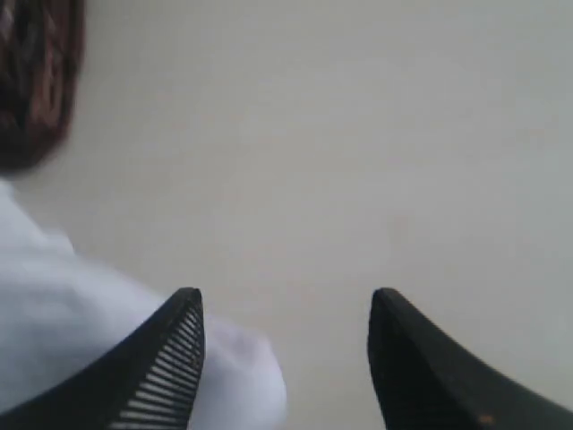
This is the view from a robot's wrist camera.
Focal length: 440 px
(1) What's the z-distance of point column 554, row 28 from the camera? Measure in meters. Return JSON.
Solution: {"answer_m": 0.24}
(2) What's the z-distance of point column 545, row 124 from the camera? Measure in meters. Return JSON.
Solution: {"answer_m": 0.22}
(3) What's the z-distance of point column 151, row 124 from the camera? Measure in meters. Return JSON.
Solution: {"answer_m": 0.26}
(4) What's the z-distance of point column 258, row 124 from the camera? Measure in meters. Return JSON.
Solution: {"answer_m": 0.25}
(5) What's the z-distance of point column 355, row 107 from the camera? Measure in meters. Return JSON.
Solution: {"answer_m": 0.24}
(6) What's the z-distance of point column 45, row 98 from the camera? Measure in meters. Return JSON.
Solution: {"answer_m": 0.24}
